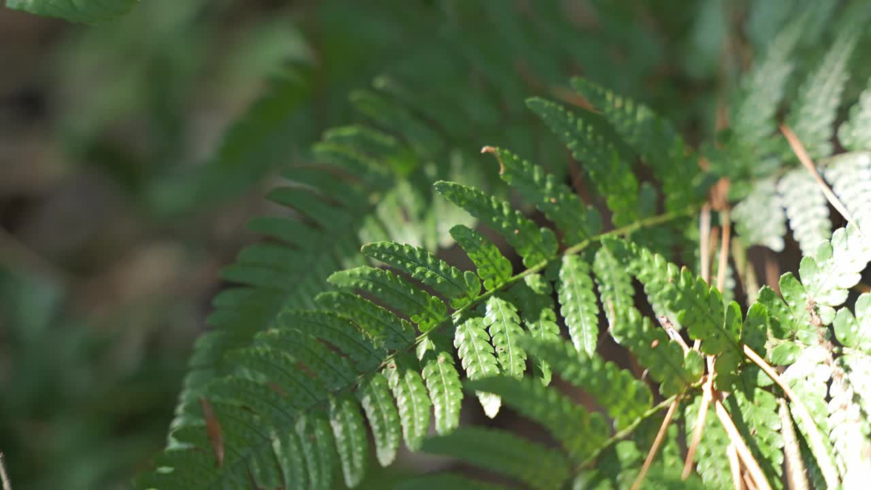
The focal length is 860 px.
<question>Depth of the fern stem at (534, 270) from the viewer?</question>
<answer>~37.5 centimeters</answer>
<question>Depth of the thin brown stick at (805, 417) from the viewer?</question>
<answer>~32.3 centimeters</answer>
<question>Depth of point (716, 222) from the viewer?</question>
<answer>~42.7 centimeters</answer>
<question>Depth of point (423, 307) from the viewer?</question>
<answer>~35.4 centimeters</answer>
<question>Depth of point (770, 339) from the viewer?</question>
<answer>~34.8 centimeters</answer>
<question>Depth of point (745, 124) from the viewer?</question>
<answer>~43.9 centimeters</answer>
